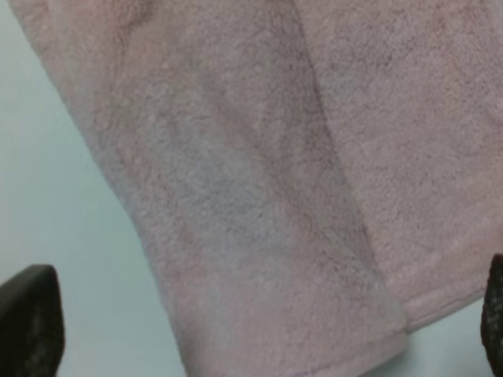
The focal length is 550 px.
Query: For this frame, decide whether the end effector is aligned with the towel seen at (262, 141) to within 2 centimeters.
Result: Yes.
Query: Still short of the towel seen at (262, 141) after the jaws advance 10 centimeters straight ahead?
Result: No.
